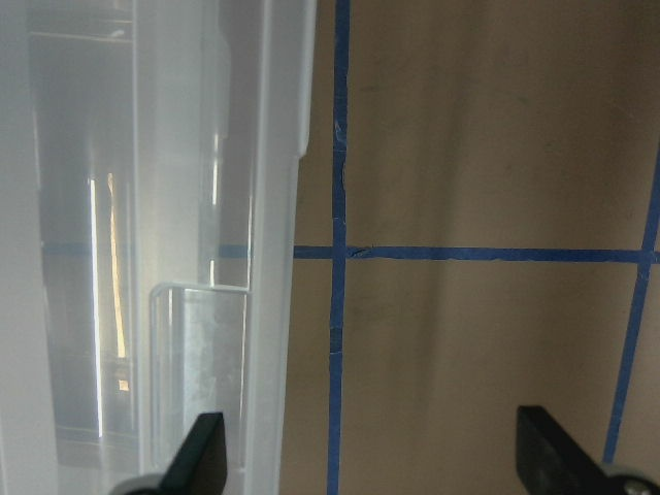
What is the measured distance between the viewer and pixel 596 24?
32.9 cm

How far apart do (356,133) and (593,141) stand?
0.570ft

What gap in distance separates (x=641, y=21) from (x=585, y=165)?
0.10 m

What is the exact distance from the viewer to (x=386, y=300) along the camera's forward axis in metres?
0.38

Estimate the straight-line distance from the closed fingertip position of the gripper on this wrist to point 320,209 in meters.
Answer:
0.22

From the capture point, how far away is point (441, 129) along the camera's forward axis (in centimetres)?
34.5

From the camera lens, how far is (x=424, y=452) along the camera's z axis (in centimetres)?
40.8

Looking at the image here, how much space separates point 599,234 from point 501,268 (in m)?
0.08

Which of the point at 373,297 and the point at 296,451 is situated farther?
the point at 296,451

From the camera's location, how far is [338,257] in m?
0.37

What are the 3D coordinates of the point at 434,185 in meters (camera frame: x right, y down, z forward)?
(0.073, -0.044, 0.354)

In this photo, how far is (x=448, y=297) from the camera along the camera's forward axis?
0.38 meters

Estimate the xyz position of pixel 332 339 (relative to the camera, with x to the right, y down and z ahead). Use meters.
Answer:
(-0.003, 0.077, 0.382)

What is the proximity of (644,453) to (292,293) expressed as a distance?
1.100 ft

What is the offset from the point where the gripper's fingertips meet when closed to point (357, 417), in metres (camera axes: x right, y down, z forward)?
(0.007, 0.085, 0.240)

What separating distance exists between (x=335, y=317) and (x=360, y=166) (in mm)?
120

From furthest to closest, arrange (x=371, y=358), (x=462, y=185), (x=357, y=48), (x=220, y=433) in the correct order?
(x=371, y=358) → (x=462, y=185) → (x=357, y=48) → (x=220, y=433)

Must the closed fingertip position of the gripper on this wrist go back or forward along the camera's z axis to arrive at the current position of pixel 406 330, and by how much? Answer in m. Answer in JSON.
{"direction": "forward", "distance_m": 0.222}

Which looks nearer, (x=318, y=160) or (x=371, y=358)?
(x=318, y=160)

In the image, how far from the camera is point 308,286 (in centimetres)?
37.1

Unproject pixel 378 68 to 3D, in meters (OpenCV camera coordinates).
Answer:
(0.030, -0.123, 0.334)

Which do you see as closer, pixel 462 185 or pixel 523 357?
pixel 462 185

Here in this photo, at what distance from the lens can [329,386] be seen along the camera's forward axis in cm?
39.2

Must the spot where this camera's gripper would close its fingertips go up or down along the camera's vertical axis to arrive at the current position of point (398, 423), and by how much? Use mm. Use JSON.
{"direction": "down", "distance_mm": 91}

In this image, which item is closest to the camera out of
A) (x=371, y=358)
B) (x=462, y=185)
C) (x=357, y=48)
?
(x=357, y=48)

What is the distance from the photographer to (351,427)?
1.316 ft

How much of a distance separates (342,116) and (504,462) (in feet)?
1.05
